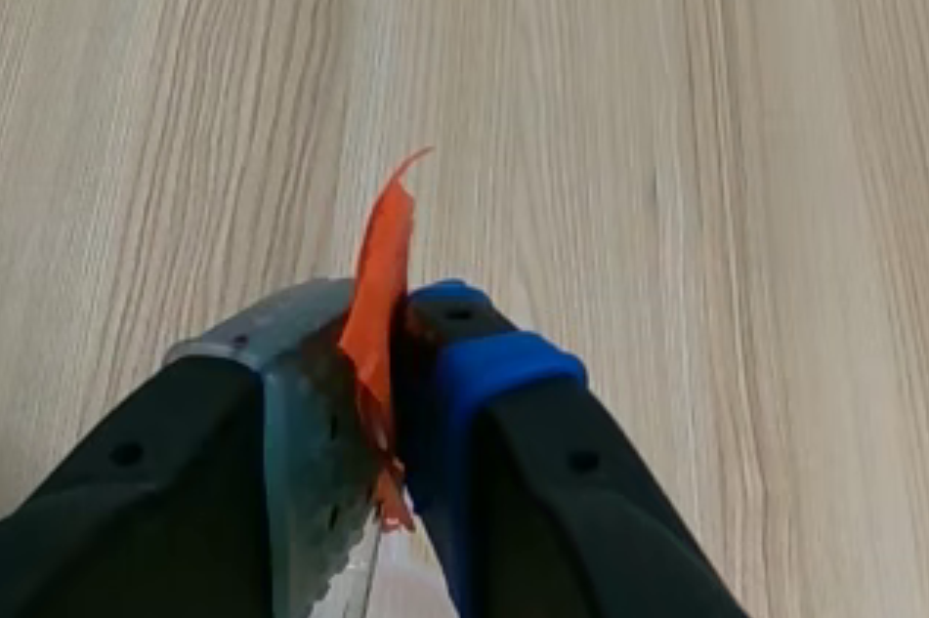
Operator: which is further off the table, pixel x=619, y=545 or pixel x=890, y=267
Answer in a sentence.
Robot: Of pixel x=619, y=545 and pixel x=890, y=267, pixel x=619, y=545 is higher.
